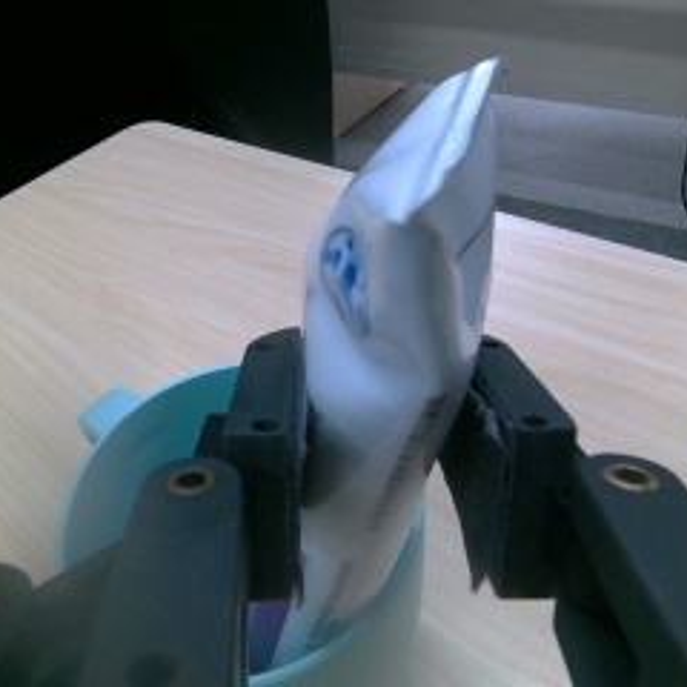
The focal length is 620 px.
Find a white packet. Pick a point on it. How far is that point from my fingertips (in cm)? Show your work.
Where the fingertips would meet: pixel (366, 379), depth ≈ 11.2 cm
White packet: pixel (399, 253), depth ≈ 6.8 cm
Ahead = object depth - fingertip depth = 6.8 - 11.2 = -4.4 cm
Right of the fingertips ≈ 0.0 cm
Down from the fingertips ≈ -1.6 cm
Distance = sqrt(ahead^2 + right^2 + down^2) = sqrt((-4.4)^2 + 0.0^2 + (-1.6)^2) = 4.7 cm
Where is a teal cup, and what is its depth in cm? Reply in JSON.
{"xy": [141, 430], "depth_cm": 17.5}
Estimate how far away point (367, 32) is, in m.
1.47
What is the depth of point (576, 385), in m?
0.28
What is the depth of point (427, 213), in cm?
6.5
